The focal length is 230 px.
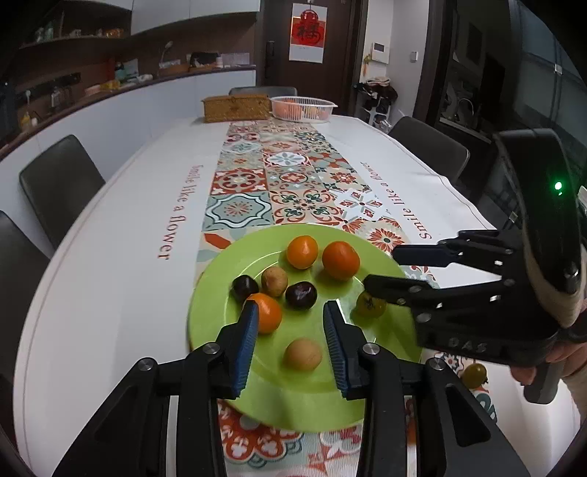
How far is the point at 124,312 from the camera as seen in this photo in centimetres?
18.8

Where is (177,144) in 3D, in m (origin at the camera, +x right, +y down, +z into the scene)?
(-0.338, -0.312, 0.555)

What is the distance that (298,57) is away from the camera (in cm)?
155.4

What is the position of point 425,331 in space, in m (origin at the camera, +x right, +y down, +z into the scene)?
(0.064, 0.039, 0.089)

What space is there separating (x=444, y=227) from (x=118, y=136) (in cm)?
158.1

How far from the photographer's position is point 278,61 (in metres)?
1.561

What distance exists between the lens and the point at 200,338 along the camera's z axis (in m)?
0.163

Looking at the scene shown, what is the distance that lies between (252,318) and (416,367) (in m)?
0.079

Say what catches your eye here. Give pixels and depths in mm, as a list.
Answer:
- green plate [293, 399]: 140 mm
- white basket [303, 107]: 716 mm
- wicker box [235, 107]: 703 mm

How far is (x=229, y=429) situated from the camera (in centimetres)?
12.8

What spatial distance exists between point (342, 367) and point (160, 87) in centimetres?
196.6

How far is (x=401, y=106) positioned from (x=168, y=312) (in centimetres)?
215.7

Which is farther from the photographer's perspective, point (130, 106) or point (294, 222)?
point (130, 106)

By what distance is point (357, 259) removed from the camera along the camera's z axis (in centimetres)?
21.8

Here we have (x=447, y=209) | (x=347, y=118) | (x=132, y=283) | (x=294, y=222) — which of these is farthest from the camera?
(x=347, y=118)

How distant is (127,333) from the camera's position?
172mm

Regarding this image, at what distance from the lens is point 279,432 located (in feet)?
0.428

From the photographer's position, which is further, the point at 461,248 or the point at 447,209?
the point at 447,209
